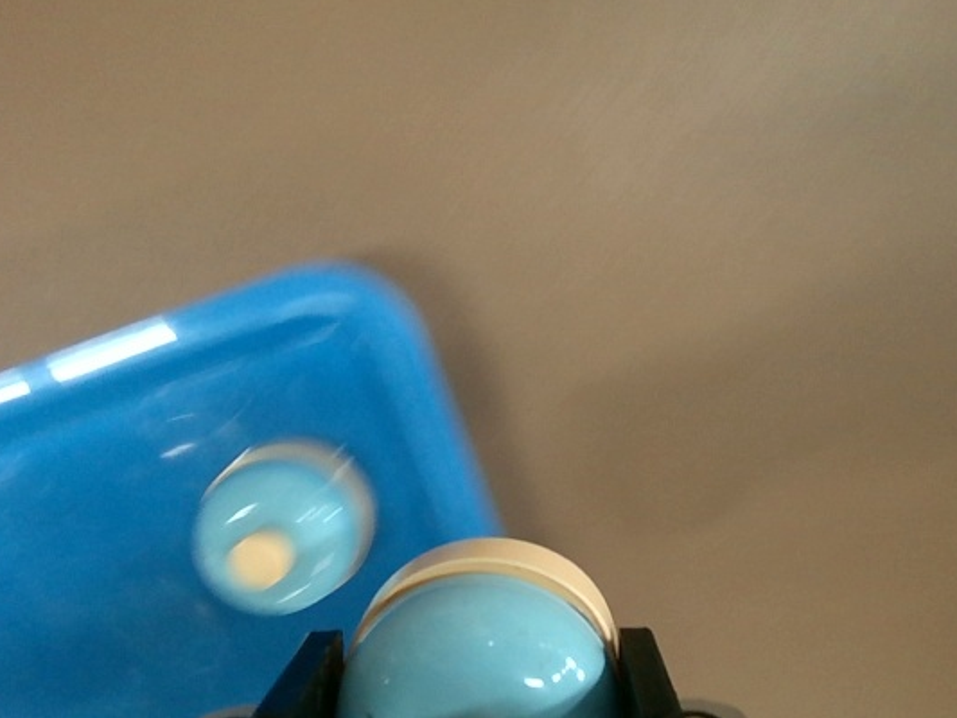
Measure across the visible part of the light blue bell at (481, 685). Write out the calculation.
Real size ≈ 5.4 cm
Endpoints: (342, 685), (618, 685)
Size in the image = 618 - 342 = 276 px
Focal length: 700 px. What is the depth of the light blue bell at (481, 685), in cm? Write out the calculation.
Depth = focal length · real size / size in the image = 700 · 5.4 / 276 = 13.7 cm
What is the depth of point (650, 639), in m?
0.147
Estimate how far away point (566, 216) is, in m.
0.264
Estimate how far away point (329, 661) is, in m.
0.142
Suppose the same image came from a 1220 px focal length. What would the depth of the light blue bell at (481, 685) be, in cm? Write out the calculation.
Depth = focal length · real size / size in the image = 1220 · 5.4 / 276 = 23.9 cm
